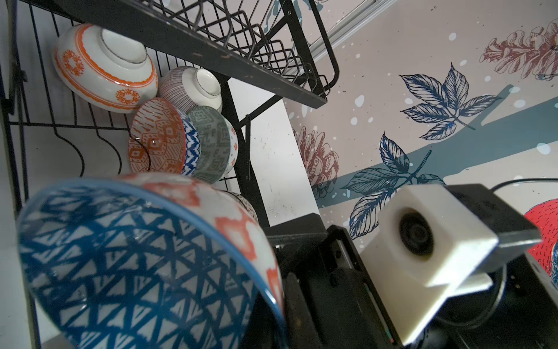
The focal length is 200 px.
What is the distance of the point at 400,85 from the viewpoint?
0.57 m

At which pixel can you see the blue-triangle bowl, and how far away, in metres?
[136, 256], 0.113 metres

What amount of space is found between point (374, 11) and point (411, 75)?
0.698 feet

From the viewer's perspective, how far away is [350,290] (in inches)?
4.78

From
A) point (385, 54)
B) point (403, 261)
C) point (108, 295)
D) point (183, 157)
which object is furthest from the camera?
point (385, 54)

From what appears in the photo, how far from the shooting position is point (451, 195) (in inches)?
3.32

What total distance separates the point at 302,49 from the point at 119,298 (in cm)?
32.5

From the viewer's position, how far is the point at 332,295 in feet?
0.43

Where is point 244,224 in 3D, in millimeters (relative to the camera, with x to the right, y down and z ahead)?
(-12, 18, 69)

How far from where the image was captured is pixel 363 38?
616mm

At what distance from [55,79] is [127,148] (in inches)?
4.22

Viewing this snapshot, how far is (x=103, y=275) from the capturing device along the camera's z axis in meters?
0.11

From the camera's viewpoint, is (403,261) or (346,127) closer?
(403,261)

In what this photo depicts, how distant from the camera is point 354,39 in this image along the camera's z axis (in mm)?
630

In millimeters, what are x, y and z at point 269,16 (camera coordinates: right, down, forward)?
(-22, -393, 537)

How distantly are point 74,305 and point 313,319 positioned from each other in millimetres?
142

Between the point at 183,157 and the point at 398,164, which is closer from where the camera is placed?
the point at 183,157

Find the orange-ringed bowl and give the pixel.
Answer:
(102, 69)

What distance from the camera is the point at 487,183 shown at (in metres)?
0.48
